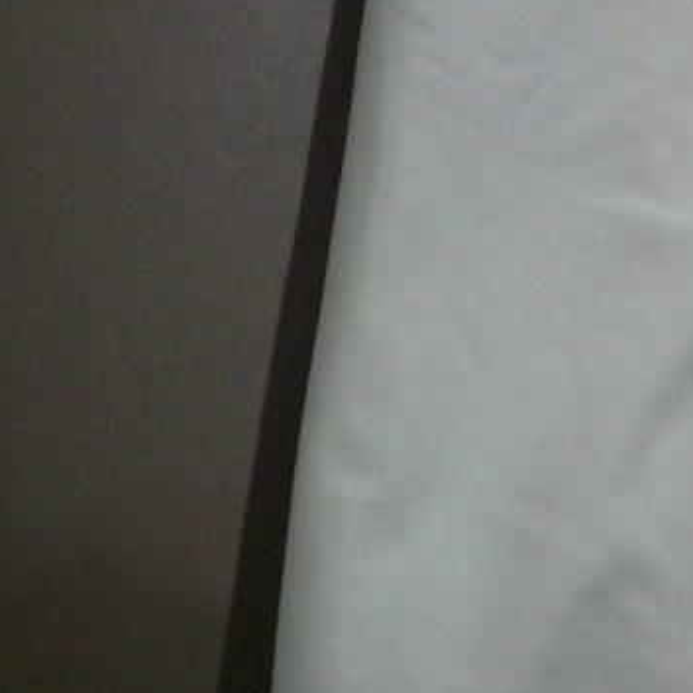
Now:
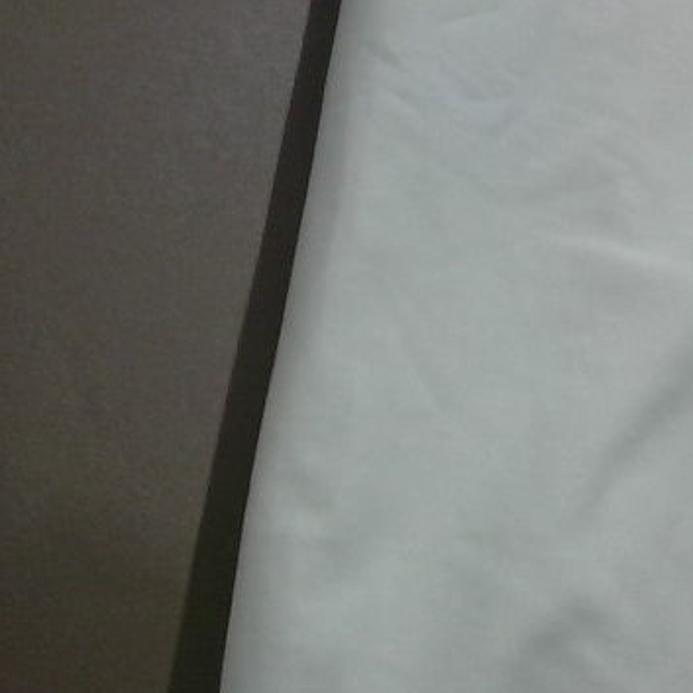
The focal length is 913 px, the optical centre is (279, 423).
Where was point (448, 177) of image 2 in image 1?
[481, 140]
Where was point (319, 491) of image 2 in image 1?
[367, 454]
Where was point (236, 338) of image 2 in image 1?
[280, 306]
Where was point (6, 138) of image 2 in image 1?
[50, 115]
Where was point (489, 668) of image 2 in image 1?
[540, 624]
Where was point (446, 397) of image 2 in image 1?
[488, 358]
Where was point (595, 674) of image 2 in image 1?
[644, 628]
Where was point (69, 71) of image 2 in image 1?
[108, 47]
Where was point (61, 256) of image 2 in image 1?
[108, 229]
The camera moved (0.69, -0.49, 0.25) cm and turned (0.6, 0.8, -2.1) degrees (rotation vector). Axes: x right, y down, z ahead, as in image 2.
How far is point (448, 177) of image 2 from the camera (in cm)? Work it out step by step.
Same point in image 1: (481, 140)
Lens distortion: small
Without the rotation = (481, 140) rotated by (-0.6, -0.8, 2.1) degrees = (477, 159)
Parallax in x = 477 - 448 = 29 px
Pixels from centre = 477 - 279 = 198 px
Depth = (focal length × move right - pixels from centre × move ahead) / parallax = (913 × 0.69 - 198 × 0.25) / 29 = (629.97 - 49.5) / 29 = 580.47 / 29 = 20.0 cm
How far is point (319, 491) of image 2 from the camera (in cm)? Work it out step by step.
Same point in image 1: (367, 454)
Lens distortion: small
Without the rotation = (367, 454) rotated by (-0.6, -0.8, 2.1) degrees = (353, 466)
Parallax in x = 353 - 319 = 34 px
Pixels from centre = 353 - 279 = 74 px
Depth = (focal length × move right - pixels from centre × move ahead) / parallax = (913 × 0.69 - 74 × 0.25) / 34 = (629.97 - 18.5) / 34 = 611.47 / 34 = 18.0 cm
